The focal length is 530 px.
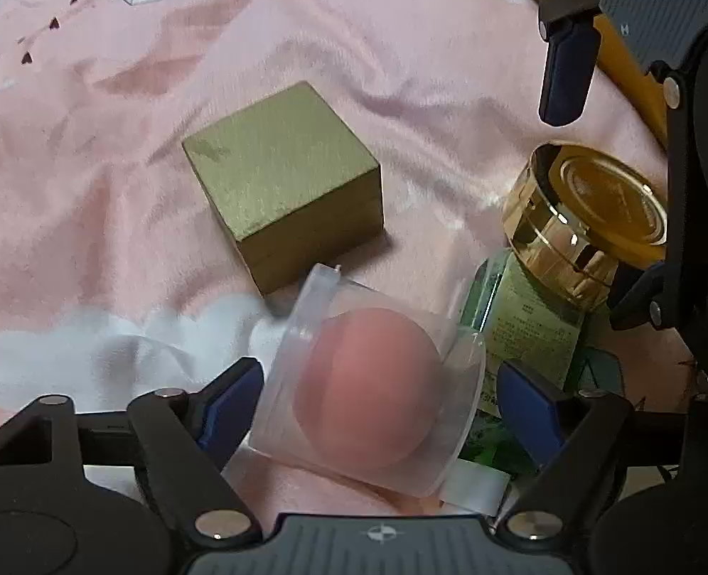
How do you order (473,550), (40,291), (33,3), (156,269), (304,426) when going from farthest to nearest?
(33,3), (156,269), (40,291), (304,426), (473,550)

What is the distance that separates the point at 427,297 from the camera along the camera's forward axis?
8.11 inches

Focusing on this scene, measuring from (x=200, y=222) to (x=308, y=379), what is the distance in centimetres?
10.8

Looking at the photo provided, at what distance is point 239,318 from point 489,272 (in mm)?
99

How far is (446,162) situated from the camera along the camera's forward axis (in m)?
0.229

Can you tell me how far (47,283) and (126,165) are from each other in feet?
0.269

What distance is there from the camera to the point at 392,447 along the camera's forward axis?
14.7 centimetres

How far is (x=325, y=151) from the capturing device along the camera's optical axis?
19.1 cm

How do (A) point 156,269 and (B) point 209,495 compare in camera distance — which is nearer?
(B) point 209,495

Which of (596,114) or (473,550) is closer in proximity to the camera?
(473,550)

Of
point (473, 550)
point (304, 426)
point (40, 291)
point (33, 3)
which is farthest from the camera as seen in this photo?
point (33, 3)

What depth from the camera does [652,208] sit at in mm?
183

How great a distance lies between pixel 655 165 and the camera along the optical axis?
0.676 ft

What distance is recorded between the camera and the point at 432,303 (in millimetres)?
205

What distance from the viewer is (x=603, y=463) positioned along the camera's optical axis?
3.01 inches

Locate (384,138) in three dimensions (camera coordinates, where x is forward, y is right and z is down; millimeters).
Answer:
(237, 14, -69)

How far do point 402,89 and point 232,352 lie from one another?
14.4 cm

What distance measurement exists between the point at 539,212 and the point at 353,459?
10.5 cm

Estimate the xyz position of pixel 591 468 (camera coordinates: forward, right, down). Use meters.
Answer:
(0.075, 0.038, 0.030)

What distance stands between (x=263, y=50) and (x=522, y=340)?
196 millimetres

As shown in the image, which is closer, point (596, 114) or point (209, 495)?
point (209, 495)

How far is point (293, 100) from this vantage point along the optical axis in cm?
20.4

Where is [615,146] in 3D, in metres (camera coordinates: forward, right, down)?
(0.213, 0.120, -0.063)
